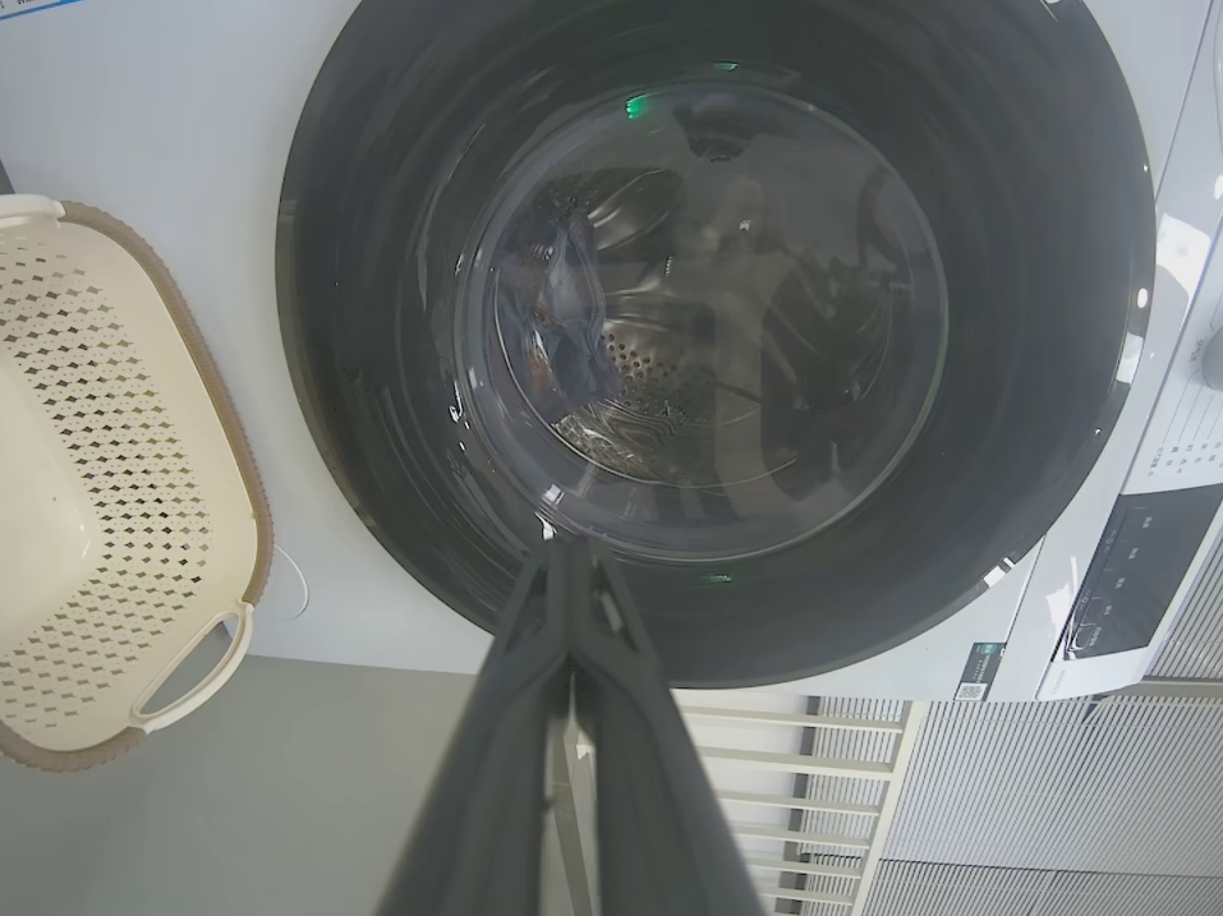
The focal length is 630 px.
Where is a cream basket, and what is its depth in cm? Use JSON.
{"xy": [22, 518], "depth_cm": 42.8}
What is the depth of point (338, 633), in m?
0.550
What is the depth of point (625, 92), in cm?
32.2
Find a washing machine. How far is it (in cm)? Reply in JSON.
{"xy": [784, 291], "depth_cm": 36.9}
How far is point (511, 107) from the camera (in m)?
0.317
